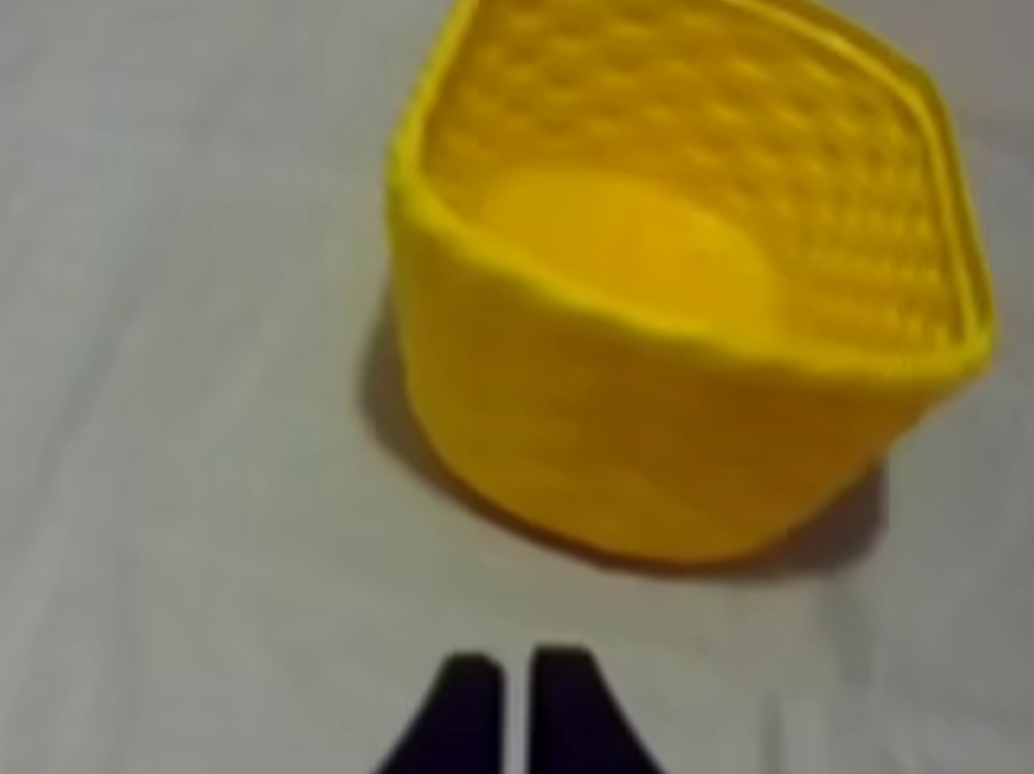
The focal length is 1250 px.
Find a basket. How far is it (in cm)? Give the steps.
Pixel: (608, 364)
Edge pixels: (396, 147), (958, 384)
Apparent size = √((958 - 396)² + (384 - 147)²) = 610 px
Actual size ≈ 16.4 cm
Distance = focal length × actual size / apparent size = 1250 × 16.4 / 610 = 33.6 cm
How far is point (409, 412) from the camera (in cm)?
41.0
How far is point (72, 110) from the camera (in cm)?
46.7
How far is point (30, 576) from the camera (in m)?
0.332
